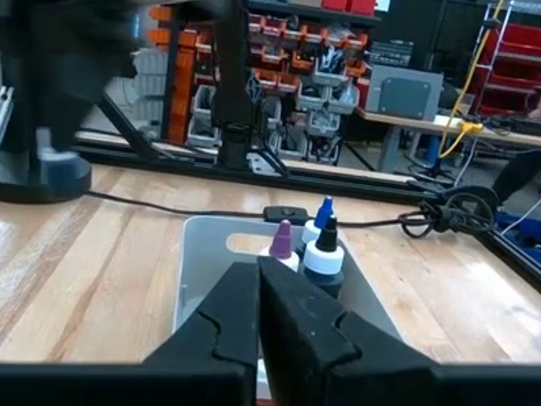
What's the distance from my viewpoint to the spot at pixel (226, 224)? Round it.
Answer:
39 centimetres.
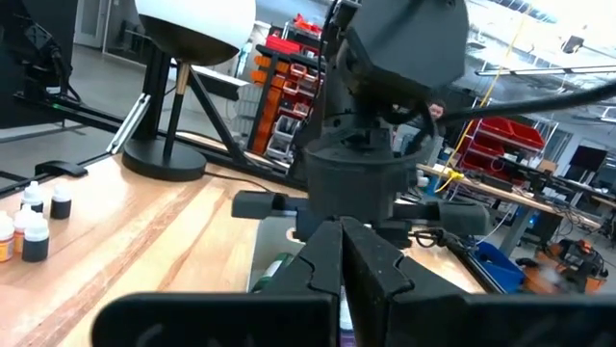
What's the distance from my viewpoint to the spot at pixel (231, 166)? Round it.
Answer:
71 centimetres.
